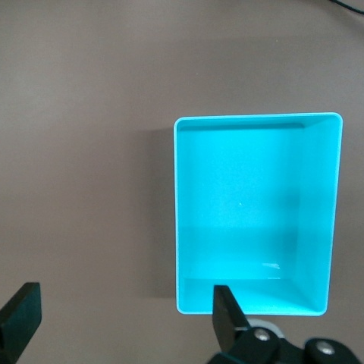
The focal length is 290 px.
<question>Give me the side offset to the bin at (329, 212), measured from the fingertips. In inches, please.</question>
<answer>Right: 11.8 inches.</answer>
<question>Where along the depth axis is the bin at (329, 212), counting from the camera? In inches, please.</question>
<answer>18.2 inches.</answer>
